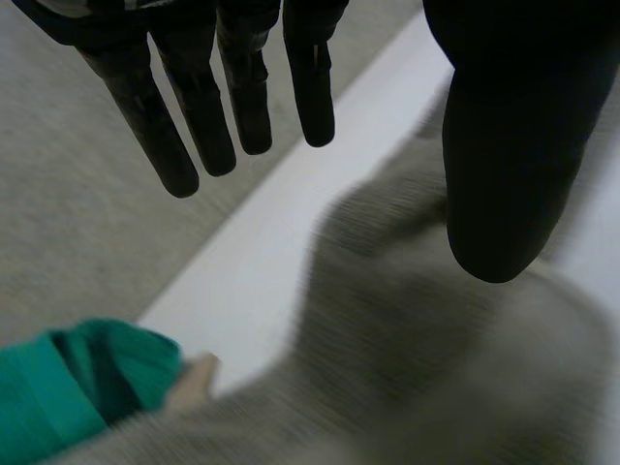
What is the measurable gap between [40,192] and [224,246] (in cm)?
27.4

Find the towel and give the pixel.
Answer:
(437,369)

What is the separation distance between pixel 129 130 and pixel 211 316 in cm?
35.1

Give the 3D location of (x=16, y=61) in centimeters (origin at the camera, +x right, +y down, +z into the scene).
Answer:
(-40.6, -24.1, 52.1)

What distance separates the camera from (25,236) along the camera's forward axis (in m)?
0.545

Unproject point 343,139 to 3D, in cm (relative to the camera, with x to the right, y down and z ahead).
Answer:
(4.9, -14.6, 58.0)

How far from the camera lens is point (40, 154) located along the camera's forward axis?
0.544 m

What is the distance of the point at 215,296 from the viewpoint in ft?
1.568

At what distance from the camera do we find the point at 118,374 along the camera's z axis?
31.1cm

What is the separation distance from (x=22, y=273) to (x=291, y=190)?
409mm

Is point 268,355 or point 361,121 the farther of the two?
point 361,121

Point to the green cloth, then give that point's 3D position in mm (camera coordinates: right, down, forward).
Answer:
(67,387), at (-146, 91, 225)

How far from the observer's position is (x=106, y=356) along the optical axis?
0.308 m

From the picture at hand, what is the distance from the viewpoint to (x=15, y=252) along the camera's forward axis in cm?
54.0

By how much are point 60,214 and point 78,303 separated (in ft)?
0.460

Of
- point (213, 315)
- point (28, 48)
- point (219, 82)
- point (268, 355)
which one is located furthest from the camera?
point (219, 82)

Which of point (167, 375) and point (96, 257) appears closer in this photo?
point (167, 375)

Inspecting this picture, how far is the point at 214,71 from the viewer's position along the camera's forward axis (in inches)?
25.85

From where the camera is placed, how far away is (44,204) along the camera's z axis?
55.2 cm
